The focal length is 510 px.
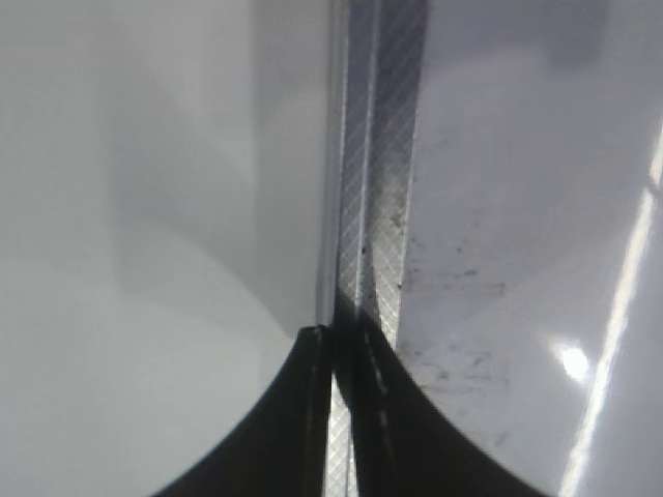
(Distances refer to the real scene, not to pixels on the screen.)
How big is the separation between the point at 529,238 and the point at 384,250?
35mm

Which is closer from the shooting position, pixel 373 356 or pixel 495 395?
pixel 373 356

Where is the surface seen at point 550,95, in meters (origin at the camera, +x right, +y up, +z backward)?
(0.046, 0.028, -0.107)

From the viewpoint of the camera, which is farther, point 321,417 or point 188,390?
point 188,390

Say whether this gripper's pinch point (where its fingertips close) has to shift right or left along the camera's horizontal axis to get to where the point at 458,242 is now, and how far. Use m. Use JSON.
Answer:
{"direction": "right", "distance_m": 0.026}

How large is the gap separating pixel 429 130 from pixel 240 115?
0.130 feet

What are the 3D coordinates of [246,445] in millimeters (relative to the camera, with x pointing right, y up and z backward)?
(-12, -30, -72)

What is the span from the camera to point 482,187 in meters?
0.113

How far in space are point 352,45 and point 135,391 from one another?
3.86 inches

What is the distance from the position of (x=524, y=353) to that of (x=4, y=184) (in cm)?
12.7

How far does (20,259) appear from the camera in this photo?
0.365 feet

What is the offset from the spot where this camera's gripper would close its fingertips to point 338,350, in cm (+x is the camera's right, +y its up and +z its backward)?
(-0.1, 0.7, -0.2)

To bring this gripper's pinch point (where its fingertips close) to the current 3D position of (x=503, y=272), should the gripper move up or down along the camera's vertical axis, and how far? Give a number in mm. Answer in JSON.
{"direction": "up", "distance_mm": 25}

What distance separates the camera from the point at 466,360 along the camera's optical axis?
13.0 cm

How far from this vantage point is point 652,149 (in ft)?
0.380

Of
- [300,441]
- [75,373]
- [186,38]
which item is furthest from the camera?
[75,373]

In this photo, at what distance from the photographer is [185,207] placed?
0.370 feet

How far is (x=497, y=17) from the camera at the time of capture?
0.100 m

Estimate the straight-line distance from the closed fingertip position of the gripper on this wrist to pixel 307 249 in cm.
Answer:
3.2

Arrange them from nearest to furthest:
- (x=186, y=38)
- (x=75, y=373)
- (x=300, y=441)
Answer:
(x=300, y=441)
(x=186, y=38)
(x=75, y=373)

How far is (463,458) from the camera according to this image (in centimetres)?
6.9

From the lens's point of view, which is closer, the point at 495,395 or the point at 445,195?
the point at 445,195

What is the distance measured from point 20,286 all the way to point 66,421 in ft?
0.128

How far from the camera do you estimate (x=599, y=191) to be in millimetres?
117

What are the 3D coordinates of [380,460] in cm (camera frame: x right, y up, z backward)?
(0.7, -3.1, -7.0)

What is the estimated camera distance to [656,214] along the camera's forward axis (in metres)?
0.123

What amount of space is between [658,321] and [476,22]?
9.4cm
